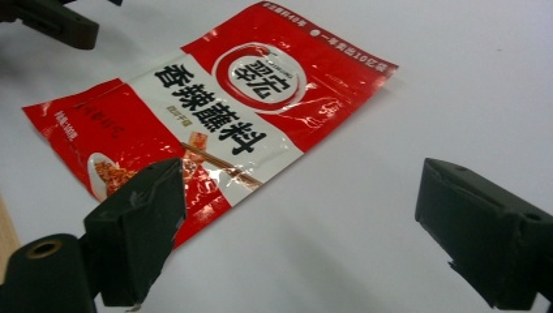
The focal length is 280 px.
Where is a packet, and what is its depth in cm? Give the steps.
Location: (240, 101)
Edges: (87, 187), (310, 24)
Apparent span = sqrt((310 - 87)**2 + (187 - 24)**2) = 276 px
Physical span ~ 21.6 cm
Depth = focal length * physical span / apparent span = 280 * 21.6 / 276 = 21.9 cm
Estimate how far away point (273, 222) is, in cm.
16.9
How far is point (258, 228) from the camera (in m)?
0.17
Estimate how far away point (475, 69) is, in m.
0.24
